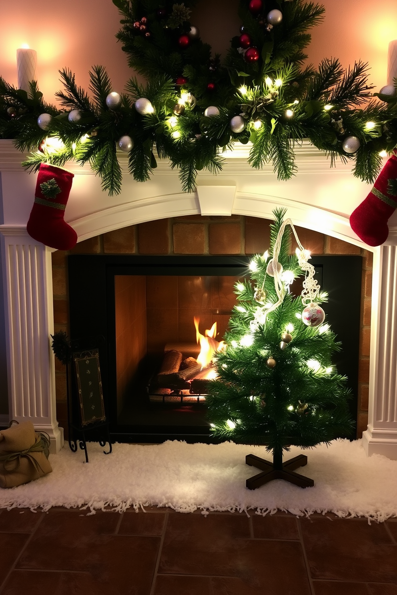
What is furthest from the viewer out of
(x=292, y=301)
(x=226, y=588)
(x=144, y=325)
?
(x=144, y=325)

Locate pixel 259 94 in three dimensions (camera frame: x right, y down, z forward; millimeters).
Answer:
(222, -739, 1981)

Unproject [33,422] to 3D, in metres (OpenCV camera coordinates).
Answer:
(-0.80, 0.61, 2.64)

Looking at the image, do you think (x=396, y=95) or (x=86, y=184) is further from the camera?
(x=86, y=184)

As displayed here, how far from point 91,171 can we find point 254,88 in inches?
32.8

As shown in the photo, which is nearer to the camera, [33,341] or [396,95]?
[396,95]

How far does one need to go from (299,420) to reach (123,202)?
1237 mm

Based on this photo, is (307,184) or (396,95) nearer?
(396,95)

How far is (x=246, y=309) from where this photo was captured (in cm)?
239

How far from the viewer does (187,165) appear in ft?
6.97

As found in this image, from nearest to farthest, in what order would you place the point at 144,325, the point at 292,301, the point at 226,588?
the point at 226,588 < the point at 292,301 < the point at 144,325

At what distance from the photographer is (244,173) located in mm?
2406

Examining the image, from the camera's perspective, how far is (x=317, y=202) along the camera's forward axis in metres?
2.42

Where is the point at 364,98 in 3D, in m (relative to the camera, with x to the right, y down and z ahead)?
(0.70, -0.84, 2.30)

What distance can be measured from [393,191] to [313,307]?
570 mm

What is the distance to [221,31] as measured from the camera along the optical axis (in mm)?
2383

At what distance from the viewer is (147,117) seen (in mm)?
2020

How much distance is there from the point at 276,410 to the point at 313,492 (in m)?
0.39

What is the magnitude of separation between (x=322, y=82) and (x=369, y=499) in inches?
65.6

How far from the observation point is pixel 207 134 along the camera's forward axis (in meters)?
2.05

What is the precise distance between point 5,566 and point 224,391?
1034 millimetres

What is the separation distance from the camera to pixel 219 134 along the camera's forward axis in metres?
2.01

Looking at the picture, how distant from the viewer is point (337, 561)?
1.87 metres
